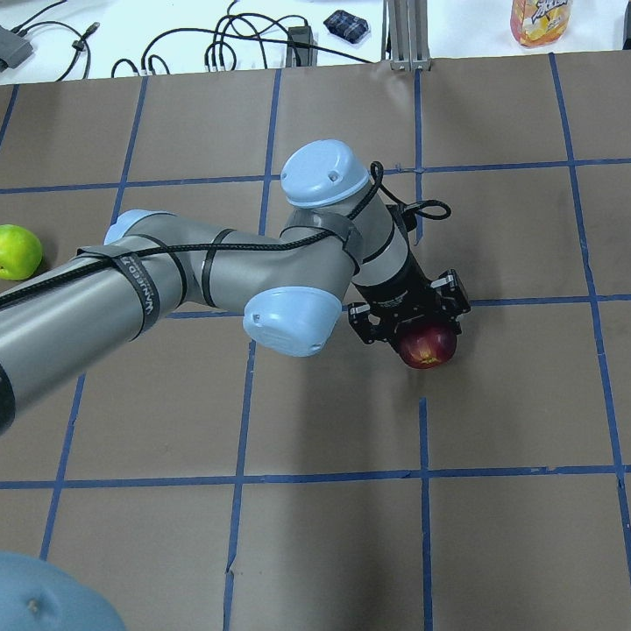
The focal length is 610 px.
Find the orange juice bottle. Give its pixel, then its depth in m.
(533, 23), 1.141 m
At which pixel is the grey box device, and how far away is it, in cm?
(11, 47), 122.8 cm
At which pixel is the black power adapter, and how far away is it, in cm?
(308, 56), 116.5 cm
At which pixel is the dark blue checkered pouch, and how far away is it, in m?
(351, 28), 1.208 m
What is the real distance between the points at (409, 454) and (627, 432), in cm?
28.5
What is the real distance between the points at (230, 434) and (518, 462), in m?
0.38
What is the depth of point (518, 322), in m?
0.86
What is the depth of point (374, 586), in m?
0.73
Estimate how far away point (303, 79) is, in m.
1.08
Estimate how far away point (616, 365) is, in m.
0.83
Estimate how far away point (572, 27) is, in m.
1.19
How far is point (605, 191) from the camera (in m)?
0.95
